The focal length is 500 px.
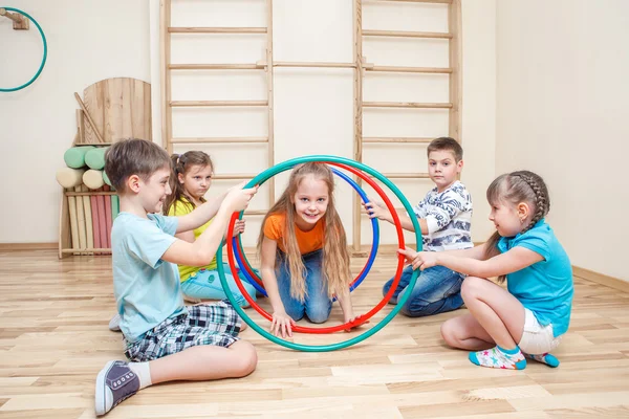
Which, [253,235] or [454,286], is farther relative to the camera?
[253,235]

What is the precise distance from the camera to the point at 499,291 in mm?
1614

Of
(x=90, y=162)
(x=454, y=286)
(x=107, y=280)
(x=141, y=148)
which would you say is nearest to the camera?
(x=141, y=148)

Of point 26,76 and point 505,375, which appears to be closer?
point 505,375

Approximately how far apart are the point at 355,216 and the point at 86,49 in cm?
249

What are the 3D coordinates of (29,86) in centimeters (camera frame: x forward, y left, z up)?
(395, 224, 97)

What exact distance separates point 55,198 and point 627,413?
4.02 meters

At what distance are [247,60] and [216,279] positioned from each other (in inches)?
77.8

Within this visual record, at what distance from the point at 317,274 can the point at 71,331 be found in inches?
40.5

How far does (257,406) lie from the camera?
4.53ft

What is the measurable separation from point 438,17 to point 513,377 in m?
3.04

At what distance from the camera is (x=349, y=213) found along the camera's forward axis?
3842 mm

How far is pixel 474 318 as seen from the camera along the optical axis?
178 cm

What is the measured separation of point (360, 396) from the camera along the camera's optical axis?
144cm

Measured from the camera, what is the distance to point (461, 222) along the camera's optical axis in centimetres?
224

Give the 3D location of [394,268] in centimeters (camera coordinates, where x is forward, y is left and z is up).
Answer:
(325, -52, -38)

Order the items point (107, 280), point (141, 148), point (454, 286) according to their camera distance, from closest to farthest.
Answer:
point (141, 148), point (454, 286), point (107, 280)

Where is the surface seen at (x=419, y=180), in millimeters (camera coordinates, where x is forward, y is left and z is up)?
(3896, -816, 223)

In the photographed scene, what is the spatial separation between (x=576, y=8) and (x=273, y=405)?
280 cm

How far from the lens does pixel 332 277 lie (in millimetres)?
2043

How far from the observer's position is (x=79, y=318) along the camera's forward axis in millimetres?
2193

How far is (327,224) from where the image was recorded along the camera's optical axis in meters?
2.04

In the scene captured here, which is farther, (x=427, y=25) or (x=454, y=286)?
(x=427, y=25)
